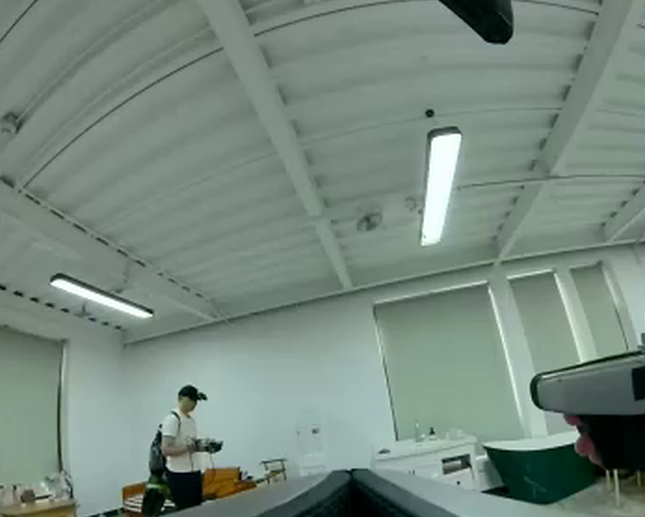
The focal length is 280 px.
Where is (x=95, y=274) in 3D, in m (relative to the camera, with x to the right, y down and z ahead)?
(-2.419, 0.034, 2.607)

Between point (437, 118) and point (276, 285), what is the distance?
2533mm

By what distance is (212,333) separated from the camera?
147.11 inches

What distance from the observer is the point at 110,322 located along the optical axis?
12.022ft

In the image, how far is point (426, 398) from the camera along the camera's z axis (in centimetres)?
280.1

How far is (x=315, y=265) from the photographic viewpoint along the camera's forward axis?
3164 millimetres

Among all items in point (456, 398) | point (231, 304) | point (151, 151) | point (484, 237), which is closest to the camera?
point (151, 151)

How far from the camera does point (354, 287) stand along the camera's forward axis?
3.319 meters

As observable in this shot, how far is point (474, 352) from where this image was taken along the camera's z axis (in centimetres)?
294.0

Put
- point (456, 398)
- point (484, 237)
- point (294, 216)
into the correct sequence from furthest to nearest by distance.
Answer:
point (484, 237) > point (456, 398) > point (294, 216)

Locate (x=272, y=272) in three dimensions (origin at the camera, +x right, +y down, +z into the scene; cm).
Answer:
(-56.9, 14.7, 319.2)

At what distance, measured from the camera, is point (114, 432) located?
10.019ft

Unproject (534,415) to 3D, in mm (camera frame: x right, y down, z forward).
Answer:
(2420, 1635, 2307)

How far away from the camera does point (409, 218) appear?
2.624 metres

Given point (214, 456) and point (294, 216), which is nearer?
point (294, 216)

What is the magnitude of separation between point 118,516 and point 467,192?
5608 millimetres

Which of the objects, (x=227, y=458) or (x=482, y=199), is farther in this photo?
(x=227, y=458)

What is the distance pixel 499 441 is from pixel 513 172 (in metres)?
2.776

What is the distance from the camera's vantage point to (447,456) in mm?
2010

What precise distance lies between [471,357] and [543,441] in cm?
125.6

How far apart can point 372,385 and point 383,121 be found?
2.656m

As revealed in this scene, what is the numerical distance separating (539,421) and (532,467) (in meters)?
0.841

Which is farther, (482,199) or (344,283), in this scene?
(344,283)
